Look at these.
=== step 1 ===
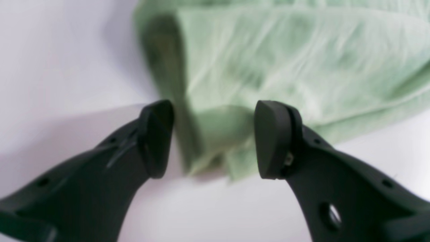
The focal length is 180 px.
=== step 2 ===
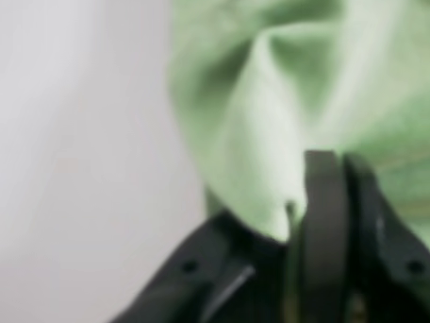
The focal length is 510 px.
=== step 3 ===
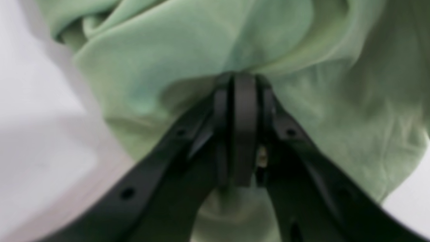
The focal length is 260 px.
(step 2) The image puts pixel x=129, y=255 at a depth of 16 centimetres.
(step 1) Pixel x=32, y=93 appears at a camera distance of 9 centimetres.
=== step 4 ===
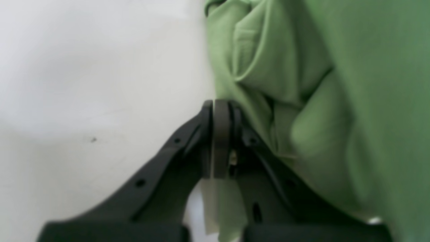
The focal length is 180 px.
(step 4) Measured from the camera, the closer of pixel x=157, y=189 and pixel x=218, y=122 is pixel x=157, y=189.
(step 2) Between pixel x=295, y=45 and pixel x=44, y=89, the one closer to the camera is pixel x=295, y=45.
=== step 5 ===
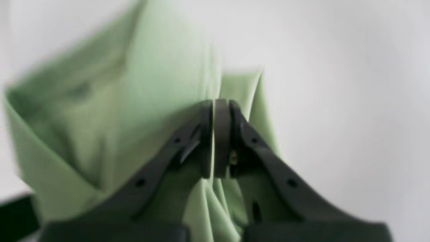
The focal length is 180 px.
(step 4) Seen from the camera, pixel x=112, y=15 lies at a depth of 10 centimetres.
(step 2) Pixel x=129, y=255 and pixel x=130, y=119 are 4 centimetres apart.
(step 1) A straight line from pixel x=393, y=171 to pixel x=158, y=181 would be 21 centimetres long.
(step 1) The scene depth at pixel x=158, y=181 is 11 centimetres.
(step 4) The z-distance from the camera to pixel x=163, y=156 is 7 centimetres.
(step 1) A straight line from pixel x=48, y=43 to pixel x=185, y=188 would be 11 centimetres long.
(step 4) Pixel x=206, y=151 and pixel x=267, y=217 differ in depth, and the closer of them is pixel x=267, y=217.
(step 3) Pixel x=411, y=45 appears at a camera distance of 14 centimetres.
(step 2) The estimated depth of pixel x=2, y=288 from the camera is 18 centimetres.
